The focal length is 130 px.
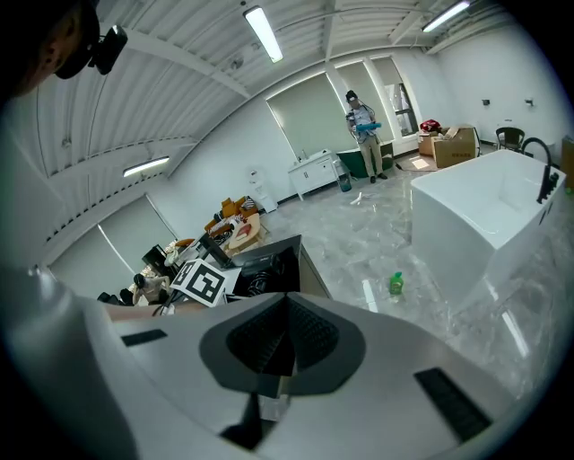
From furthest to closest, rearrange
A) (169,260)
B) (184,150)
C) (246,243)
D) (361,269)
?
(184,150), (169,260), (246,243), (361,269)

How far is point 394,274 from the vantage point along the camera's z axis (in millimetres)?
880

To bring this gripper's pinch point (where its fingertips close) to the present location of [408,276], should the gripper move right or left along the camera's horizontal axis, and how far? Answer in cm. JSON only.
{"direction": "right", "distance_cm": 94.7}

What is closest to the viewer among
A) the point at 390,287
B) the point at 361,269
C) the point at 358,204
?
the point at 390,287

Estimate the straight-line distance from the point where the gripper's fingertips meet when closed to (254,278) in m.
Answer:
0.283

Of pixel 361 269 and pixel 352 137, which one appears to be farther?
pixel 352 137

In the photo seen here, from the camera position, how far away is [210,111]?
2.324 metres

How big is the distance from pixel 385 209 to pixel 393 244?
65.9cm

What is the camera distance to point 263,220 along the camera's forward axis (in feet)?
10.986

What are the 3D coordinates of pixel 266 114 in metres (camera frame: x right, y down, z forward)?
(-0.480, -2.693, 2.698)

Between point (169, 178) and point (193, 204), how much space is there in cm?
136.7

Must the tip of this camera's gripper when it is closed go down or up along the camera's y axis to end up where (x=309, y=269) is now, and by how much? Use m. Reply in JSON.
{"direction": "down", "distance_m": 0.126}

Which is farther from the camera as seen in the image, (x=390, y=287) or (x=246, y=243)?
(x=246, y=243)

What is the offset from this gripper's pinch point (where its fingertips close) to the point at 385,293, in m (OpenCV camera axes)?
(0.732, 0.440, 0.699)

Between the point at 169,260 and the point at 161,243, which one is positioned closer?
the point at 169,260

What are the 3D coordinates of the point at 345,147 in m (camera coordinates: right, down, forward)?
(1.464, -1.947, 2.925)

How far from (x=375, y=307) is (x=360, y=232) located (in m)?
0.889

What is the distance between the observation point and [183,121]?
2029 millimetres

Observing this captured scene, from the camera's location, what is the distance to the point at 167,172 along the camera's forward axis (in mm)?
3518

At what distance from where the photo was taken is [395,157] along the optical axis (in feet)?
8.717

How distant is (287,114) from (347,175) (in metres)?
2.070

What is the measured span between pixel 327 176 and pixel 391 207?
162.7 centimetres

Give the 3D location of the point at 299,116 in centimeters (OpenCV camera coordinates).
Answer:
(29.3, -260.4, 268.0)

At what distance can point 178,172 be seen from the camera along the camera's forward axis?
3.581 m

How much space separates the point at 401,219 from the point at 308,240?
1173mm

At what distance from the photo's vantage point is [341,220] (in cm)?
183.0

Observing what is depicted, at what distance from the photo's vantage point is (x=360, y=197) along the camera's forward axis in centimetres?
208.9
